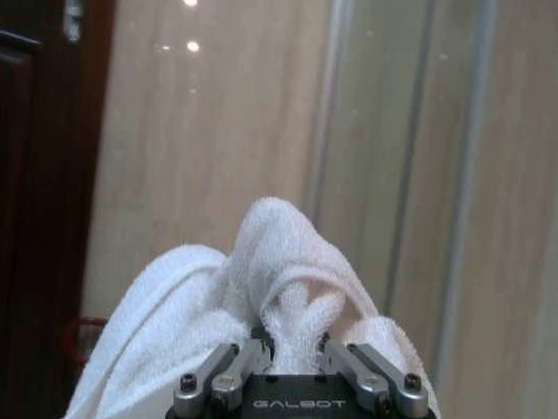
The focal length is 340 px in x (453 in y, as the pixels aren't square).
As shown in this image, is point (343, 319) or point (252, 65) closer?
point (343, 319)

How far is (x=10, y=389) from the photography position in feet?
2.728

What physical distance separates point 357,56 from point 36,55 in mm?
843

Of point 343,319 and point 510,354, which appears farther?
point 510,354

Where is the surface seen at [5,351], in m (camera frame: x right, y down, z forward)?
(-0.707, 0.275, 0.829)

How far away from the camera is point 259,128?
90.9 centimetres

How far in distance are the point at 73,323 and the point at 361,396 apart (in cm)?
84.5

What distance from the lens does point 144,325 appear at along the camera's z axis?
21.6 cm

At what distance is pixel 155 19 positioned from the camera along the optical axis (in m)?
0.837

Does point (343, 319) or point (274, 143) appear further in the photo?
point (274, 143)

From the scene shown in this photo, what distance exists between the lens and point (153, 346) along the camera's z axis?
206 mm

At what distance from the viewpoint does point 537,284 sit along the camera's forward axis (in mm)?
1065

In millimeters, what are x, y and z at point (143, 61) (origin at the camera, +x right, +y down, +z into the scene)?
(-338, -277, 832)

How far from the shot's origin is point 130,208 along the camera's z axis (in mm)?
828

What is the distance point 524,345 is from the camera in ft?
3.490

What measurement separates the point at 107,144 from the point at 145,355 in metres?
0.726

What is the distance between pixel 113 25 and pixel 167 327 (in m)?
0.789

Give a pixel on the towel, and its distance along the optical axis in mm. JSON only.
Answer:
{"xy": [279, 285], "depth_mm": 201}
